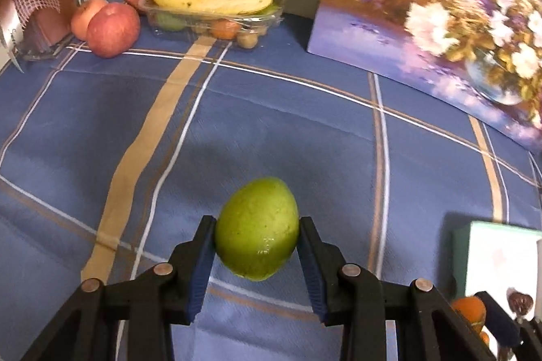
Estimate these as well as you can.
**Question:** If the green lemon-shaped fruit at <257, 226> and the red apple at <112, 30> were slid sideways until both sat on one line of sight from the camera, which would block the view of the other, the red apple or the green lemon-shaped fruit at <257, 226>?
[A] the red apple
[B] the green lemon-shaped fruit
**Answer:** [B]

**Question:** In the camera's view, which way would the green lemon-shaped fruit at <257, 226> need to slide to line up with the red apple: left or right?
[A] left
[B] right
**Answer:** [A]

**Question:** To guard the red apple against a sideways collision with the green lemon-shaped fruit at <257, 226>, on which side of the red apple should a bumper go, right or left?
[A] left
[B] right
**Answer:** [B]

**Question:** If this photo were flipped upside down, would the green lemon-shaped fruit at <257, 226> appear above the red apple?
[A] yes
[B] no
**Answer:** [A]

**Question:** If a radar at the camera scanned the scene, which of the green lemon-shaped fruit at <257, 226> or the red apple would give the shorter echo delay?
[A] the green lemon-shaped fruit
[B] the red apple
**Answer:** [A]

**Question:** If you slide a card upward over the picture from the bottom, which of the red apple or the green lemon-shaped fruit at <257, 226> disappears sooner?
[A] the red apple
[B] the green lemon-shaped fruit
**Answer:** [B]

